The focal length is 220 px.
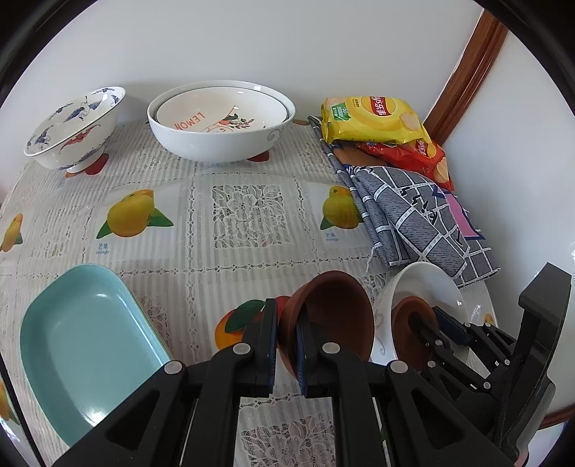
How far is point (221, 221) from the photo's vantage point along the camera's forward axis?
8.66 inches

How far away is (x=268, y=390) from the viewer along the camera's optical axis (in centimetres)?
6.4

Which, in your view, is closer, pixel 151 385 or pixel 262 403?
pixel 151 385

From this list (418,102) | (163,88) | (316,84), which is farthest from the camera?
(418,102)

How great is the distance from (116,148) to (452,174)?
73.5cm

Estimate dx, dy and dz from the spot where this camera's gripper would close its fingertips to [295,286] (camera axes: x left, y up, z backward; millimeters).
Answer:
(-11, 1, -73)

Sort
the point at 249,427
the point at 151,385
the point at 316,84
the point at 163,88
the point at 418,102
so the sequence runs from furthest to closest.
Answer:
1. the point at 418,102
2. the point at 316,84
3. the point at 163,88
4. the point at 249,427
5. the point at 151,385

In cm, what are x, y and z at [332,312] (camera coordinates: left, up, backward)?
(-3.0, -3.9, -13.1)

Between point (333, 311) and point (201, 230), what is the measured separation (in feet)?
0.485

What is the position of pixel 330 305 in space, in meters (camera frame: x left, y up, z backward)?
(-0.029, -0.034, -0.132)

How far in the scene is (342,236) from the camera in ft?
0.816

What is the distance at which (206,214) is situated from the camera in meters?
0.218

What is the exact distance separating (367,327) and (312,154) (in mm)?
279

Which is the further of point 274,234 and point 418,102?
point 418,102

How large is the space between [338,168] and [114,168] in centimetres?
32.4

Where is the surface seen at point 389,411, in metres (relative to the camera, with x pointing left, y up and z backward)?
(-0.034, -0.053, -0.052)

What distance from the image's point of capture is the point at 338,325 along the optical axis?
0.423 ft

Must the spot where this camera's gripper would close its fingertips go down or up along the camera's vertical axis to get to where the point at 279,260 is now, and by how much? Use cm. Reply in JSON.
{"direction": "up", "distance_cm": 2.5}

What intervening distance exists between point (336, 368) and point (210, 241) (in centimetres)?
17.2

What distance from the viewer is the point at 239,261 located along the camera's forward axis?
202 mm

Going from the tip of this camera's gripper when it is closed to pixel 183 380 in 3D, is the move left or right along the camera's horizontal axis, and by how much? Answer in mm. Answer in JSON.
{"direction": "left", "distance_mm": 33}

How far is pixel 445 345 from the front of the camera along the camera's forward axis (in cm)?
13.4

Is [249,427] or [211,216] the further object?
[211,216]

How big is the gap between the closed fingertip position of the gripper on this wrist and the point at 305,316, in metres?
0.033

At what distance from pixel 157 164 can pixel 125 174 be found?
46mm

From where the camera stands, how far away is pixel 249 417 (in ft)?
0.448

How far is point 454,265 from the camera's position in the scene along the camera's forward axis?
17.2 cm
